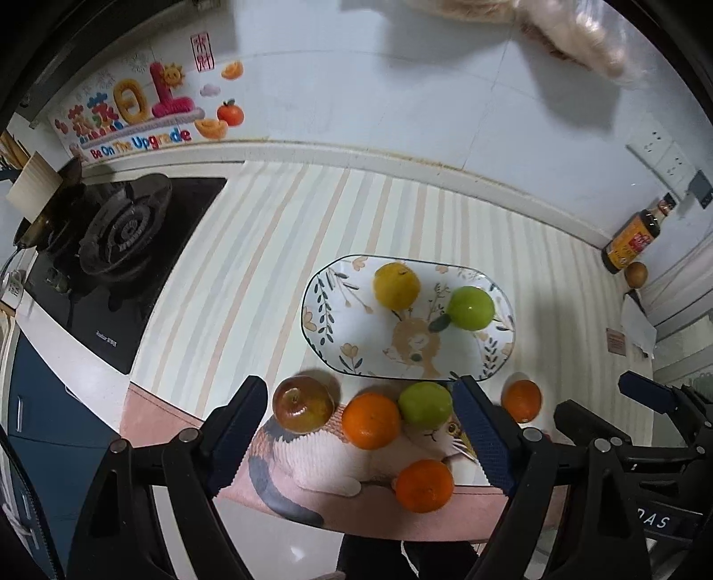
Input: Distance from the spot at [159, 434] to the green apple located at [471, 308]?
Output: My estimate is 44.2 centimeters.
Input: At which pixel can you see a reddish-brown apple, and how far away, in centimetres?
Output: [303, 403], 25.2 centimeters
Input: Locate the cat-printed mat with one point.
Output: [312, 464]
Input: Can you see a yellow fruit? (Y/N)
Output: Y
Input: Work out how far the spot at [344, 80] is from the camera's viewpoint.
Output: 31.6 centimeters, roughly.
